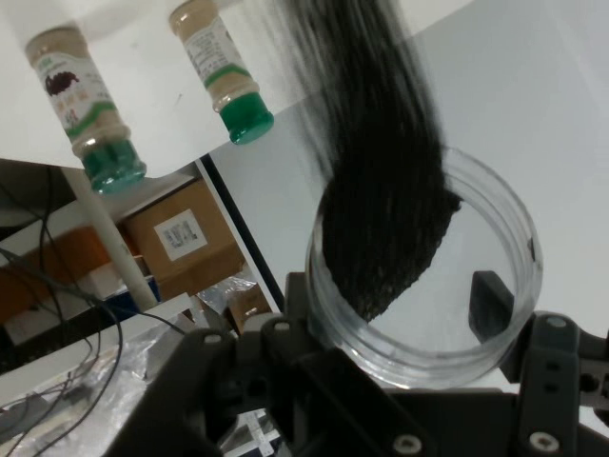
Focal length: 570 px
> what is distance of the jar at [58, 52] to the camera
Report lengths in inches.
approx. 14.1 inches
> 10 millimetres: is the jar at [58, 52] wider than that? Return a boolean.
true
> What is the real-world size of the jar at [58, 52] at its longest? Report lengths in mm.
approx. 106 millimetres
